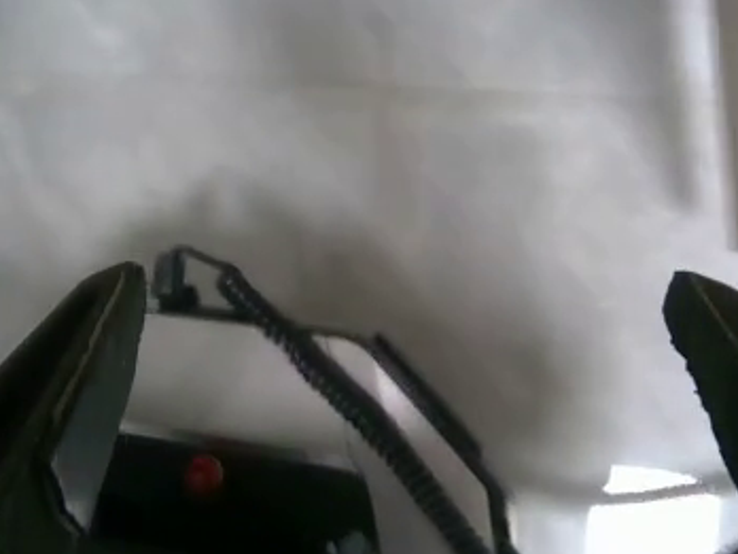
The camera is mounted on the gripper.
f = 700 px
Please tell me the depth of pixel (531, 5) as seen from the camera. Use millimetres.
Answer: 727 mm
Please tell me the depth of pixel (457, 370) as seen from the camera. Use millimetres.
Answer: 723 mm
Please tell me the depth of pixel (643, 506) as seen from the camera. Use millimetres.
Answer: 676 mm
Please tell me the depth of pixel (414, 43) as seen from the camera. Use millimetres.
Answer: 751 mm
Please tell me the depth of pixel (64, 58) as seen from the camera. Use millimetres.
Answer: 840 mm
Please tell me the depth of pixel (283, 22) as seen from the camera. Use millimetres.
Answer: 783 mm
